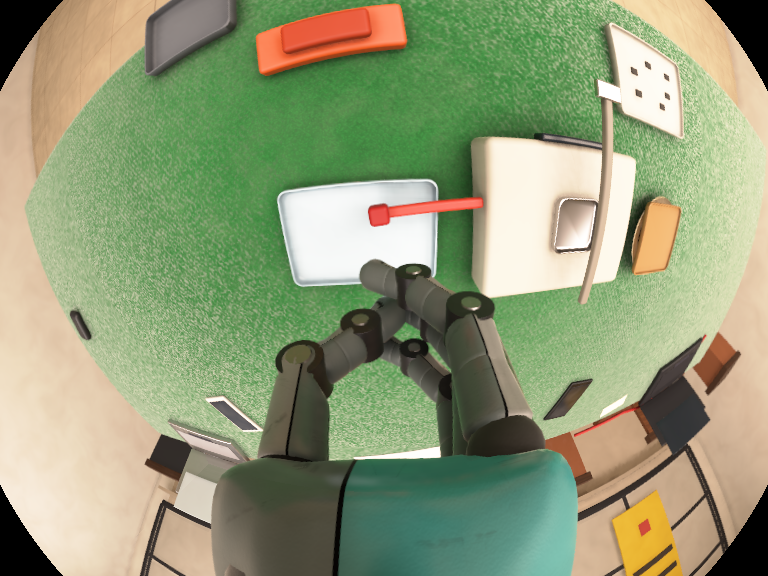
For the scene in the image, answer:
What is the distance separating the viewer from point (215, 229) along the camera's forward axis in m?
0.263

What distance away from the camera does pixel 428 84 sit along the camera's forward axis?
190mm

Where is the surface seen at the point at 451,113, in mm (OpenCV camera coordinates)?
(65, -167, 205)

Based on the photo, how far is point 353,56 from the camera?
175 millimetres

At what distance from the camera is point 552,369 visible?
1.294 feet

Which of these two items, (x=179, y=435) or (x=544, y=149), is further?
(x=179, y=435)

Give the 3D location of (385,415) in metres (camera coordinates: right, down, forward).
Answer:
(0.003, 0.239, 0.448)

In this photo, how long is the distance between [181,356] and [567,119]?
0.701 m

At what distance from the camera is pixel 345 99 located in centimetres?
19.9

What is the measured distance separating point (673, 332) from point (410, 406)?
73.9 centimetres

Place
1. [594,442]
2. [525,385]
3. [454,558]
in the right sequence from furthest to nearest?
[594,442] → [525,385] → [454,558]

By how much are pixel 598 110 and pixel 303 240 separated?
0.386m

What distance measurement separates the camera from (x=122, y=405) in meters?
1.593

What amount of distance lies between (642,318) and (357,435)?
2.152 ft

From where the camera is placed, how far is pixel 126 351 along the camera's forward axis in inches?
15.70

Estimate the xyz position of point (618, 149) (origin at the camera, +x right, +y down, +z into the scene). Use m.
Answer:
(0.297, -0.176, 0.199)

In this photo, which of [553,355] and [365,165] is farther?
[553,355]

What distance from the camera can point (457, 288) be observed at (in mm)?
305

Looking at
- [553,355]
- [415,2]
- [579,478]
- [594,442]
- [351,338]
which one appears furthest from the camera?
[594,442]

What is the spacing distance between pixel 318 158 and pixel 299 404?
23.2cm

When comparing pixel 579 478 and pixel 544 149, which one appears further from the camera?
pixel 579 478

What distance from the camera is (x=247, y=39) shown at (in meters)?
0.152

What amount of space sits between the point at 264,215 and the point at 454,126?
0.218 m
